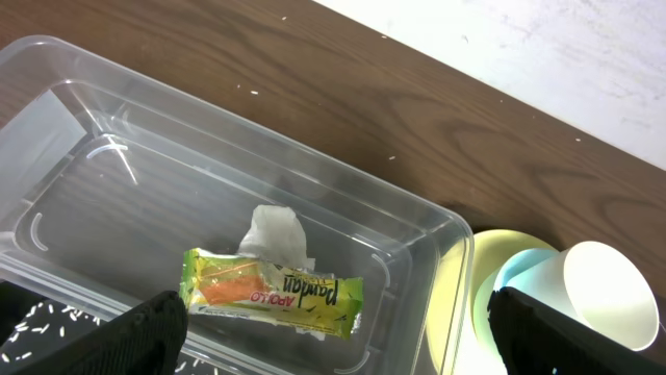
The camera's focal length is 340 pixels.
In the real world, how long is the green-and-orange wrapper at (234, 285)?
Best guess, 13.0 centimeters.

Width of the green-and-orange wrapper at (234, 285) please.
Around 3.9 centimeters across.

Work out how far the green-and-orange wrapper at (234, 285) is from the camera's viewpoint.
Estimated at 24.2 centimeters.

